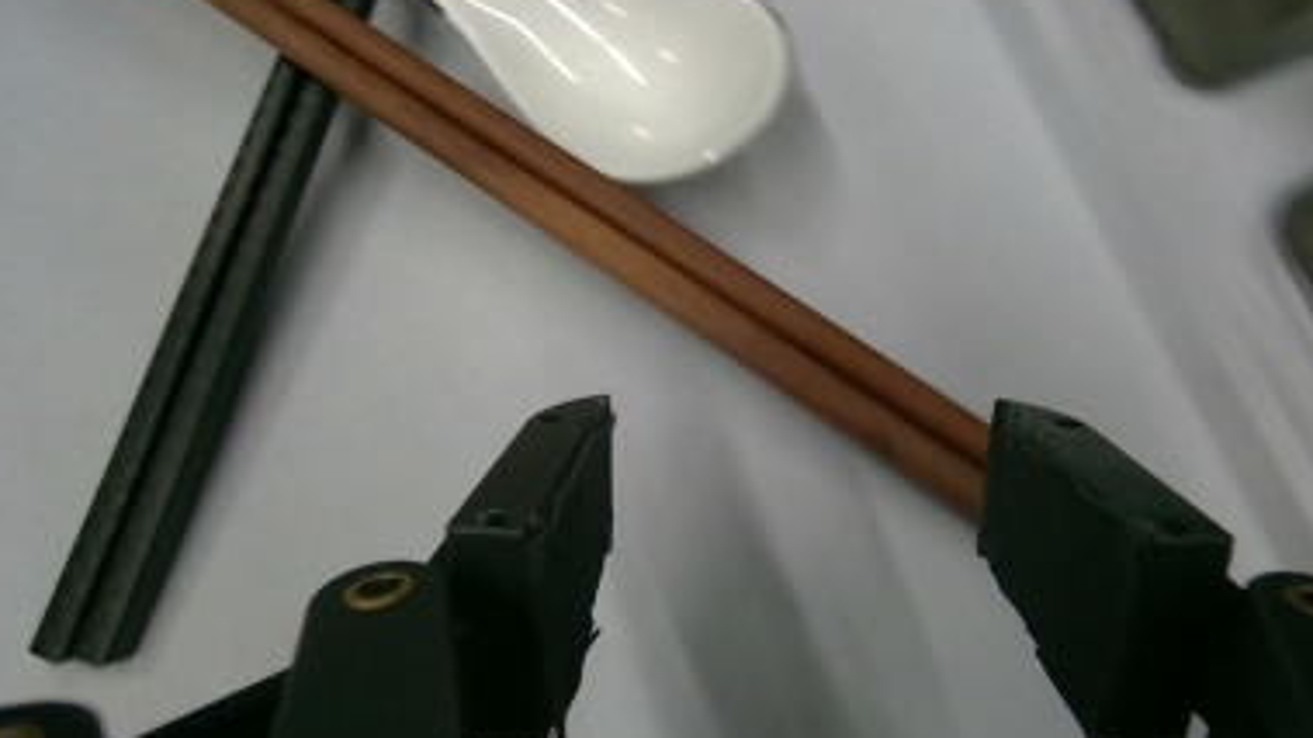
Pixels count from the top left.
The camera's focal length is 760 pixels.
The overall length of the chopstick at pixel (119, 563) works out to 10.2 cm.
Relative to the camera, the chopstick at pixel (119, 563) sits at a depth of 12.0 cm.
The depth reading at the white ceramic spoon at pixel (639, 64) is 13.3 cm.
